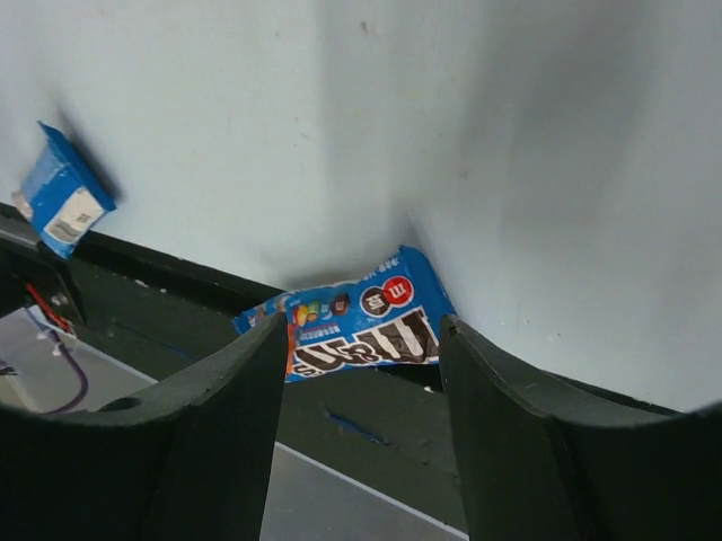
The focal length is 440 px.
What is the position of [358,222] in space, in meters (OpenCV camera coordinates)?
(-0.004, -0.023, 0.205)

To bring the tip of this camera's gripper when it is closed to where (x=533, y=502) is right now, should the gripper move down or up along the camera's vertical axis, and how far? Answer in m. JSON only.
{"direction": "down", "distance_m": 0.019}

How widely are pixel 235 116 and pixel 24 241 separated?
0.326m

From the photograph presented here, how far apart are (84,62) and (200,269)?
0.445 feet

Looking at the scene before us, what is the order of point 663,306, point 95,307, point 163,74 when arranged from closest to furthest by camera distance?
point 663,306
point 163,74
point 95,307

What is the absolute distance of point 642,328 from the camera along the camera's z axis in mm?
163

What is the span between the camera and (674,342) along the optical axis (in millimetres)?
160

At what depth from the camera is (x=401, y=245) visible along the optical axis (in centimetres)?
18.7

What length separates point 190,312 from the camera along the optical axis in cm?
32.2

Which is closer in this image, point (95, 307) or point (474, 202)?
point (474, 202)

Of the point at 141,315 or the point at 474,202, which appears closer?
the point at 474,202

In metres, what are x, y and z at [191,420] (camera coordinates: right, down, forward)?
(-0.028, 0.023, 0.069)

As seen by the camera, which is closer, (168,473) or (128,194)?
(168,473)

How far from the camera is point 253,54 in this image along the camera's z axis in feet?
0.613

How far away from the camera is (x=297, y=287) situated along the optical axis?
0.251 meters

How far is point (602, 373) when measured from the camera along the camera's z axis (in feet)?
0.593

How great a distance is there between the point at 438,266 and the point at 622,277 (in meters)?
0.071

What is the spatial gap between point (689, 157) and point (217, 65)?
0.188 metres

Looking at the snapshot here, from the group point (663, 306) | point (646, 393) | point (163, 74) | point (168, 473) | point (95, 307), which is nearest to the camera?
point (168, 473)

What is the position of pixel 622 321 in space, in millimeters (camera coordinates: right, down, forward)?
(97, 18, 166)

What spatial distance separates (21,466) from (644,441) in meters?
0.060

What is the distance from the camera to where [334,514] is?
0.374 metres

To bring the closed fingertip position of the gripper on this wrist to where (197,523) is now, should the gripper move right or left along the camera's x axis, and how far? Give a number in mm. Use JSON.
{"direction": "left", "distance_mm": 28}

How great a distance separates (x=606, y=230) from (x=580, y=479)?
0.391ft

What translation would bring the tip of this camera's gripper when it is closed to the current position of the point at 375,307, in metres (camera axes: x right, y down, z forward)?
(0.005, -0.002, 0.038)

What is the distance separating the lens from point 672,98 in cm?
12.5

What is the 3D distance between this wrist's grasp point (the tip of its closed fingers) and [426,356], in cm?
5.7
